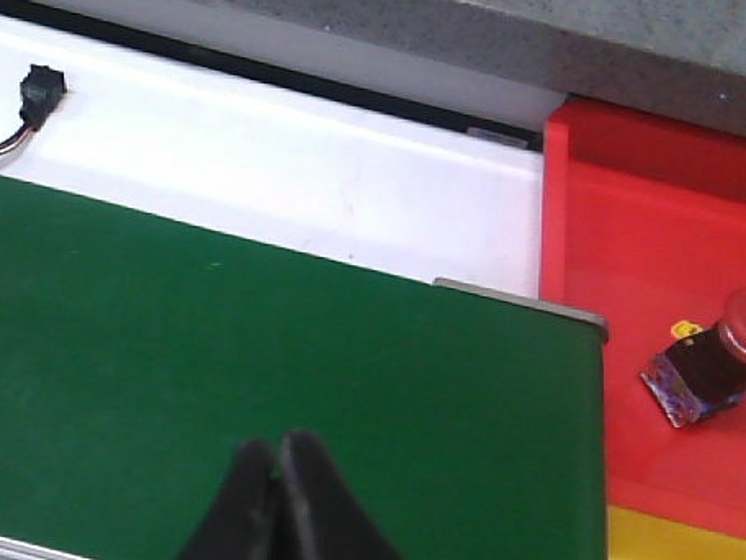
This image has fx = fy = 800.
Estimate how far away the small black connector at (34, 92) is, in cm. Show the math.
Real size ~ 2.2 cm
Edge pixels: (21, 84), (55, 106)
Apparent size = sqrt((55 - 21)**2 + (106 - 84)**2) = 40 px
Depth = focal length * real size / apparent size = 800 * 2.2 / 40 = 44.0 cm
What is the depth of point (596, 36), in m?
0.425
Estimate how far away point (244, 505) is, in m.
0.091
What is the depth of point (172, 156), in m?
0.466
